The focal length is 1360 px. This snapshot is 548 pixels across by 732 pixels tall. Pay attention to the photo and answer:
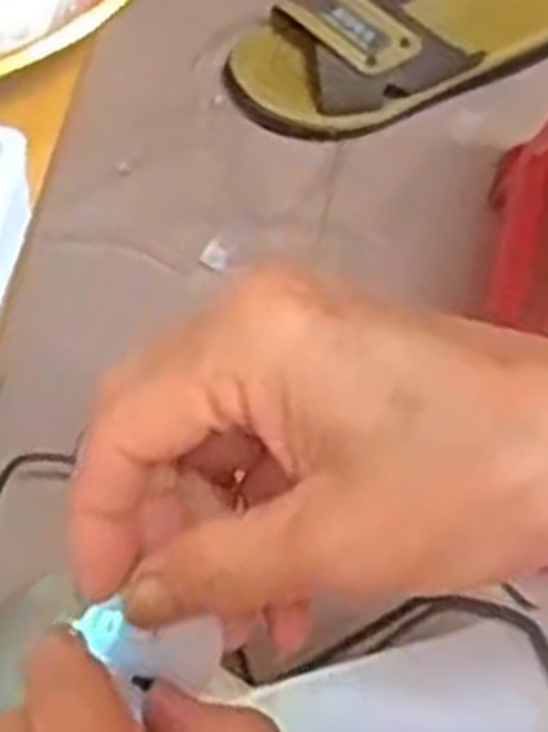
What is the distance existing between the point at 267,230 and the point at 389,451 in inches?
29.08

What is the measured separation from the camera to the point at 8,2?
17.13 inches

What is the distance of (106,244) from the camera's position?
0.969 m

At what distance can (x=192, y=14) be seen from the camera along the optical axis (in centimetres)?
101.9

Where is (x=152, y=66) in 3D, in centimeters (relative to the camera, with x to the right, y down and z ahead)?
(-9.1, -22.6, 100.7)

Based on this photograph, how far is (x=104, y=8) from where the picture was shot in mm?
442

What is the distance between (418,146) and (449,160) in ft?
0.082

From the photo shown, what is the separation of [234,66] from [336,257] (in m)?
0.164

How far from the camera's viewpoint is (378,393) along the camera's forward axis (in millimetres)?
267

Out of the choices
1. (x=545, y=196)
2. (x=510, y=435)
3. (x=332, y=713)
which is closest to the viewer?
(x=510, y=435)

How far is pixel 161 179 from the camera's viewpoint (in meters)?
0.989

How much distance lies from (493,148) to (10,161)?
2.202 ft

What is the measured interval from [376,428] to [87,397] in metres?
0.689

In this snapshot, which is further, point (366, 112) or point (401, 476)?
point (366, 112)

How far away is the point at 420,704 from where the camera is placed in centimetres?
40.7

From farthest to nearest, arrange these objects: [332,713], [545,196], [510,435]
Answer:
[545,196]
[332,713]
[510,435]

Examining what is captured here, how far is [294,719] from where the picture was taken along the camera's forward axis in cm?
39.2

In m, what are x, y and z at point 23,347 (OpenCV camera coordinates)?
(-0.172, -0.012, 0.934)

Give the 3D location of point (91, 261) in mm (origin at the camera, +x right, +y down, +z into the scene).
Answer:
(-131, -74, 965)

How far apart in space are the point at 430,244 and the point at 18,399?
323 mm

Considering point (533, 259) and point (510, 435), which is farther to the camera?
point (533, 259)

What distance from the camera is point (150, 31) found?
101.1cm

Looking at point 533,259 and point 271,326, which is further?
point 533,259
